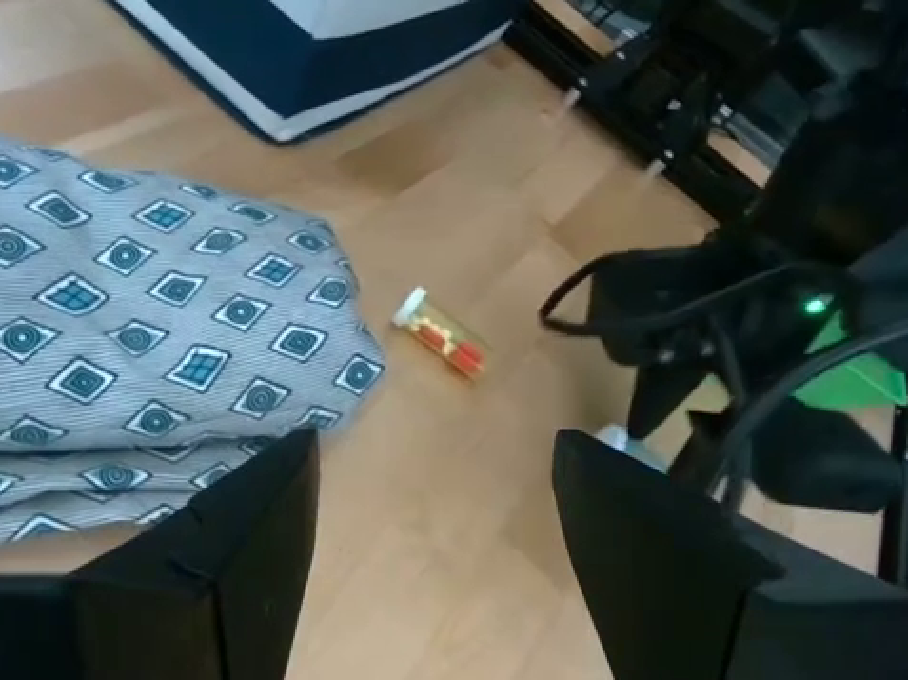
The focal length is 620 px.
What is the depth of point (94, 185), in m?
0.271
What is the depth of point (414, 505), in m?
0.317
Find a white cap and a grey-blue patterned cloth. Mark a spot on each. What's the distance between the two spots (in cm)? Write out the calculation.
White cap: pixel (417, 296), depth ≈ 36.5 cm
Grey-blue patterned cloth: pixel (58, 326), depth ≈ 23.5 cm
Difference across the image ≈ 14.8 cm
Depth difference = 36.5 − 23.5 = 13.0 cm
Straight-line distance = √(difference across the image² + depth difference²) = √(14.8² + 13.0²) = 19.7 cm
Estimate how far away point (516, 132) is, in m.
0.543
